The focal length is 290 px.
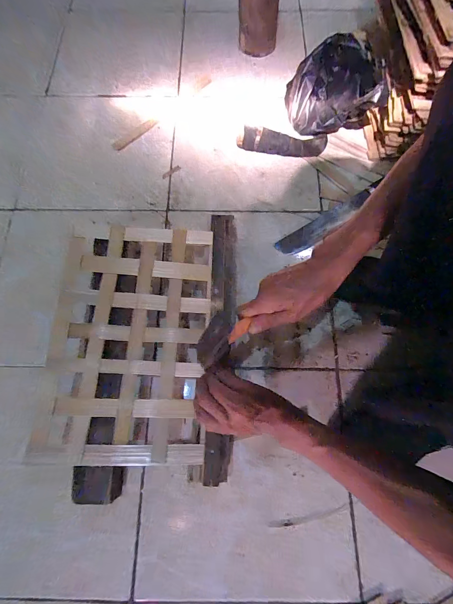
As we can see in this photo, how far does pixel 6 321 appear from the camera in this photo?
0.475 meters

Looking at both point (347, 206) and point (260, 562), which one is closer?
point (260, 562)

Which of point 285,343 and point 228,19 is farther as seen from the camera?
point 228,19

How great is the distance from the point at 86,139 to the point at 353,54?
1.853 ft

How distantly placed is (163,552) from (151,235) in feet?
1.523

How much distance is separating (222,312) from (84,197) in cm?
37.7

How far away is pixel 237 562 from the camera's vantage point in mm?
395

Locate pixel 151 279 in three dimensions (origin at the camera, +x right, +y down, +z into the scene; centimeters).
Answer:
(-11.9, -3.6, 45.3)

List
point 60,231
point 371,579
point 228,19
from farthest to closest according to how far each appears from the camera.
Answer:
1. point 228,19
2. point 60,231
3. point 371,579

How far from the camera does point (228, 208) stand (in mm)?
567

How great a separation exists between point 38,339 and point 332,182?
596mm

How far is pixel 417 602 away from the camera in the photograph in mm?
377

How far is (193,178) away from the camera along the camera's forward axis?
1.911 ft

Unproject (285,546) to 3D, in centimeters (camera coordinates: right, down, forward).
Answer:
(8.2, 34.0, 39.9)

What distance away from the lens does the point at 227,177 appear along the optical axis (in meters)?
0.585

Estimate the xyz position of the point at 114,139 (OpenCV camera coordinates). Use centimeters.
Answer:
(-23.7, -34.2, 60.6)

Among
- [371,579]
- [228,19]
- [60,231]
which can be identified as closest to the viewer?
[371,579]

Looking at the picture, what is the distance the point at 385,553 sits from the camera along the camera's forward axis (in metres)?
0.391

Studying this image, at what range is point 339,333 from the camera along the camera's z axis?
48.2 centimetres

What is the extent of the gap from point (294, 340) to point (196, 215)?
0.299 meters

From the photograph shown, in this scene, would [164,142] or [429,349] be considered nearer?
[429,349]

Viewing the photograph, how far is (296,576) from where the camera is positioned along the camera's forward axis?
39.0 centimetres

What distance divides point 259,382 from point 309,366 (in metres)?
0.087
